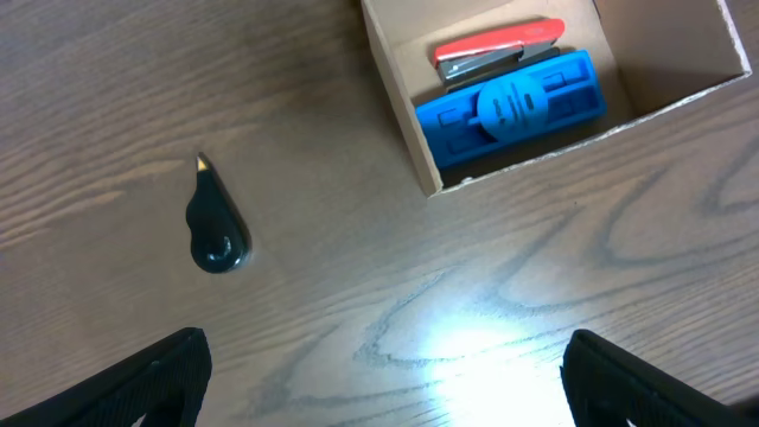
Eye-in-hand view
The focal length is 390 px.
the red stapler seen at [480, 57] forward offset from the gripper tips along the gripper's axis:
0.256 meters
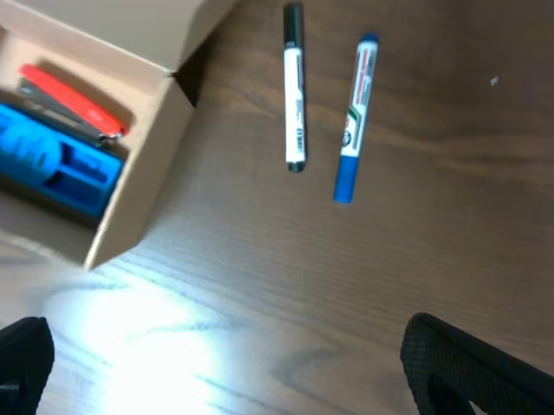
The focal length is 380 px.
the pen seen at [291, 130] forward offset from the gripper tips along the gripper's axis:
0.234 meters
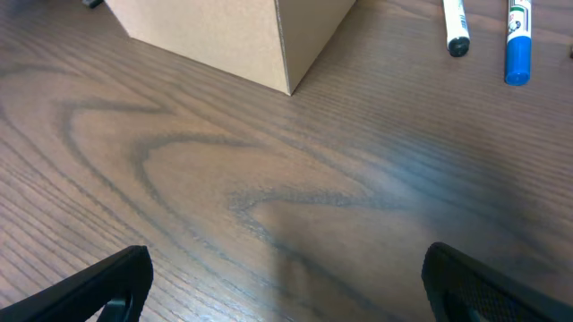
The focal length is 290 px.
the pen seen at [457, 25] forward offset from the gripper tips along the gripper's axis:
0.188 meters
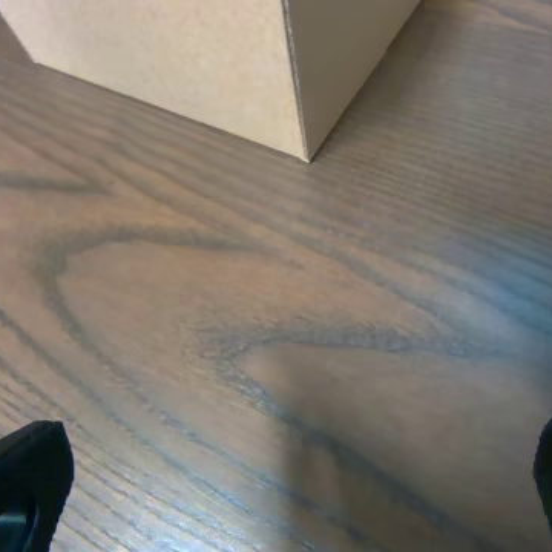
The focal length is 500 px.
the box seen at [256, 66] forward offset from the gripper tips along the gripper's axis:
0.142 meters
